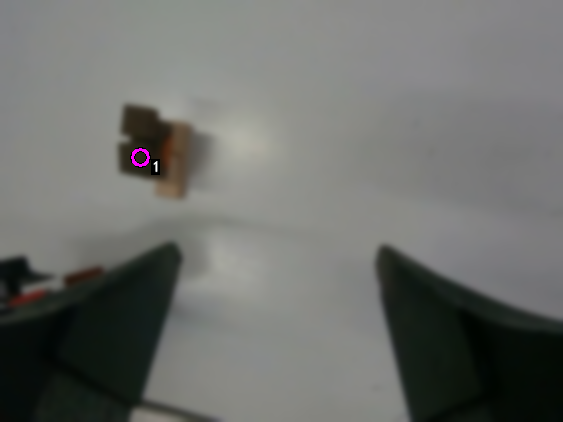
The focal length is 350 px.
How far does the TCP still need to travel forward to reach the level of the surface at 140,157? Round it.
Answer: 17 centimetres
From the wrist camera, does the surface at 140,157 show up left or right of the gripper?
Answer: Left
